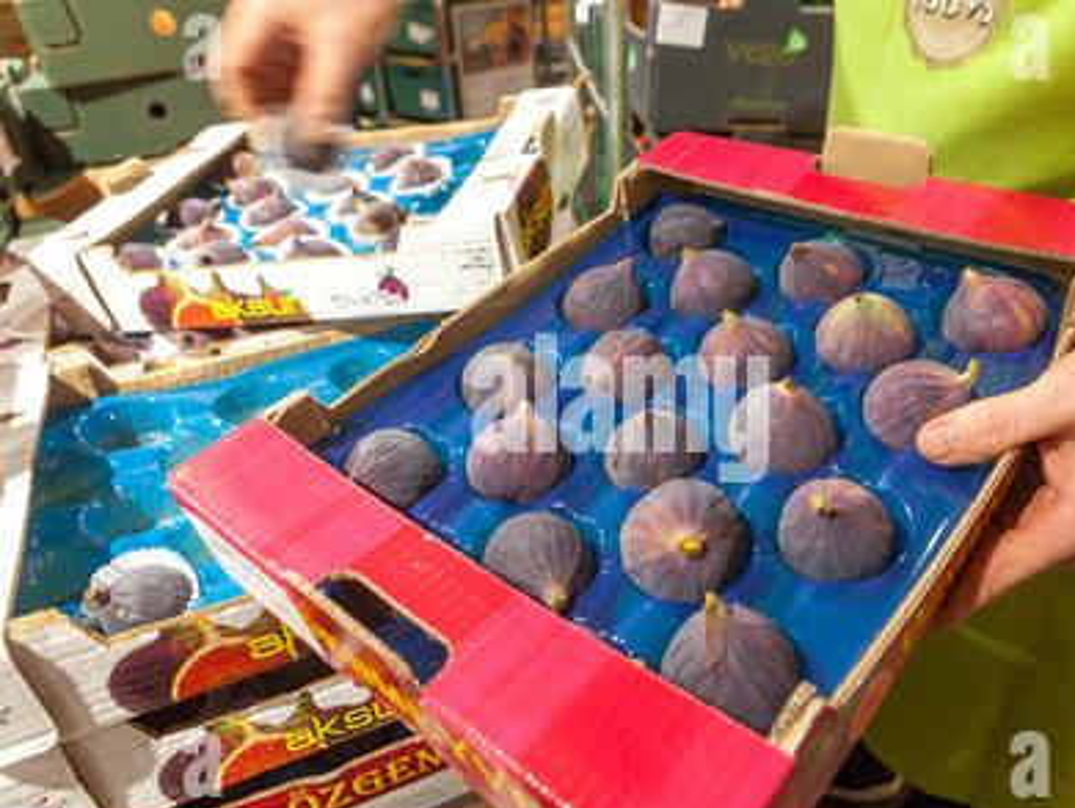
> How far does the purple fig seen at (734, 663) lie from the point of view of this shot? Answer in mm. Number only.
383
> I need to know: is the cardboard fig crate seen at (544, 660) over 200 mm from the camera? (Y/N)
Y.
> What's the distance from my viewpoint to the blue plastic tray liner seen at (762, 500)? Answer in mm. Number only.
477
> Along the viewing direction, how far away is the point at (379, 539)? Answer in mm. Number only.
417
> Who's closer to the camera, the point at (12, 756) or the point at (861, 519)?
point at (861, 519)
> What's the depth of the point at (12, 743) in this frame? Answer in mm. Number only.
529
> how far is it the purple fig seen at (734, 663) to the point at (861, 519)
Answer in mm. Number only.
93
